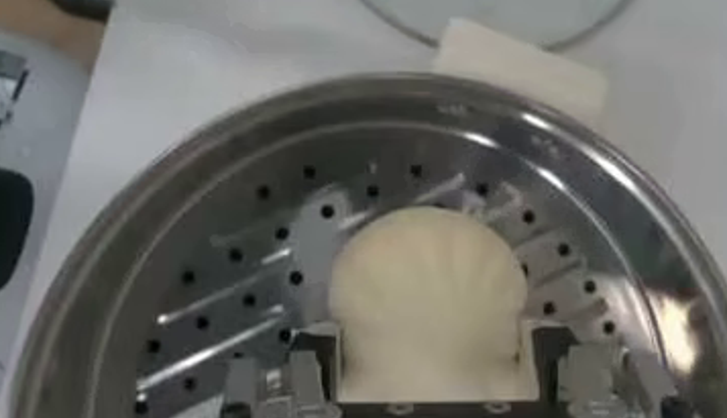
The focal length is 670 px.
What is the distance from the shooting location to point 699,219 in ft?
1.609

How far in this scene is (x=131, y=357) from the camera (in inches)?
12.88

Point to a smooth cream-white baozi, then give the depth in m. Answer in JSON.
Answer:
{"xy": [424, 288], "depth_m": 0.237}

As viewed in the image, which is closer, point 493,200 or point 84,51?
point 493,200

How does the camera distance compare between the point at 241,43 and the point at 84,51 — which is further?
the point at 84,51

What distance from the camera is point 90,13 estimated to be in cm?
123.6

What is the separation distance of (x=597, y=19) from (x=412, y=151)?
251 millimetres

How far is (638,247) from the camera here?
0.296 m

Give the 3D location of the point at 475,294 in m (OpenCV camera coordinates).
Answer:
(0.040, 0.030, 0.236)

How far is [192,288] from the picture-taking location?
333 mm

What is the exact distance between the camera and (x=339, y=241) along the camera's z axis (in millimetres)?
336

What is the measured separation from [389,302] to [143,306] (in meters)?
0.148

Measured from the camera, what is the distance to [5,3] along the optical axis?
1244 millimetres

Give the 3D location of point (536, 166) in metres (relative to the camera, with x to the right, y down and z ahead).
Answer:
(0.081, -0.020, 0.311)

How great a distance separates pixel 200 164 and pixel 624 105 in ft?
1.135

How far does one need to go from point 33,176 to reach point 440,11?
0.716 meters

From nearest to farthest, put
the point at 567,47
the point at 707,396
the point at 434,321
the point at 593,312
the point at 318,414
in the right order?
the point at 318,414, the point at 434,321, the point at 707,396, the point at 593,312, the point at 567,47

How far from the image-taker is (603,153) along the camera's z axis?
0.272m
